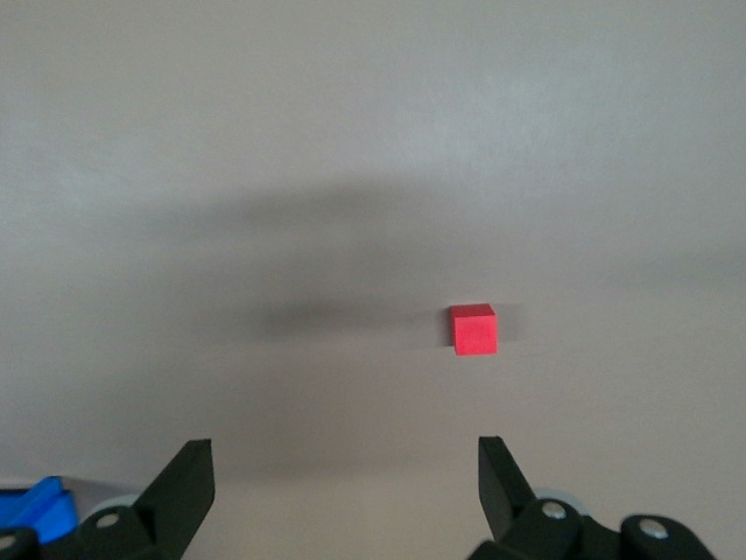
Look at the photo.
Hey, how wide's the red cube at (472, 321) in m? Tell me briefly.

Looks like 0.037m.

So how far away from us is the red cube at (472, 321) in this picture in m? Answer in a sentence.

The red cube at (472, 321) sits about 0.385m away.

